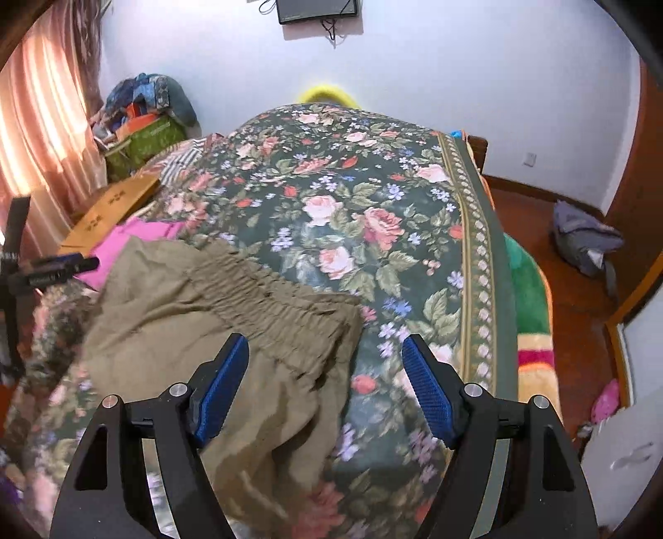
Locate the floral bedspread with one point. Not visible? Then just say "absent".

x=352, y=216

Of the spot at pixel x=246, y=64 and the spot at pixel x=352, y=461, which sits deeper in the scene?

Seen from the camera, of the spot at pixel x=246, y=64 and the spot at pixel x=352, y=461 the further one is the spot at pixel x=246, y=64.

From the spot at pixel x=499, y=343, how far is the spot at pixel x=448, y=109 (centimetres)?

The 3D distance between the spot at pixel x=499, y=343 and the spot at pixel x=448, y=109 comes to 136.3 centimetres.

